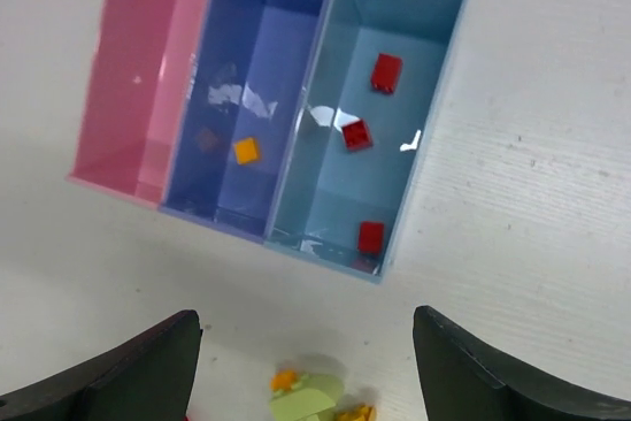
Q1. Along the image's horizontal axis, which side of the jaws does the medium blue bin at column 336, row 189 fall on?
A1. Right

Q2. With the pink container at column 152, row 16 as the fixed target, is the medium blue bin at column 336, row 189 moved down or up in the image?
A2. Up

Q3. Seen in the photo, is the medium blue bin at column 336, row 189 positioned left or right of the pink container at column 152, row 16?
A3. Right

Q4. If the gripper moves 10 cm forward, will its fingertips overshoot the pink container at column 152, row 16?
A4. No

